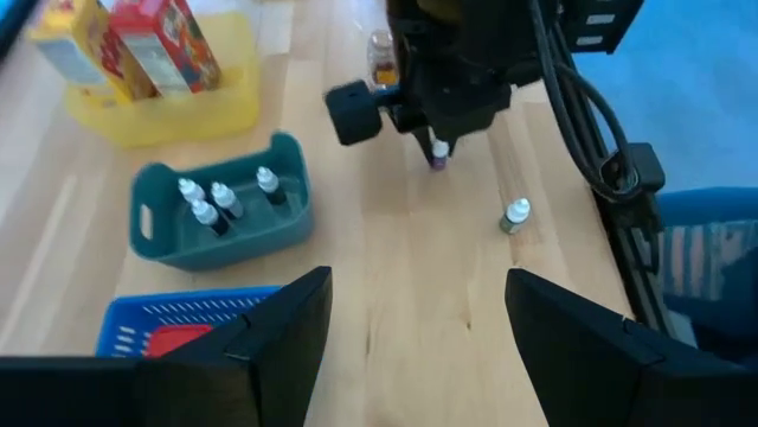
Are the gripper fingertips closer than 0.27 m to the yellow tray at (206, 114)? -> no
Relative to the claw's center line in the wrist camera, how far up or down is the blue basket at (140, 313)? In meters, please. Number only. Use signs: + is down. -> +0.122
Does the blue basket at (140, 313) sit on the left-hand side of the gripper in this picture? -> yes
Ignoring left-right and up-down, how far ahead of the fingers along the gripper's axis is the blue basket at (140, 313)? In meters, please. Number only. -> 0.164
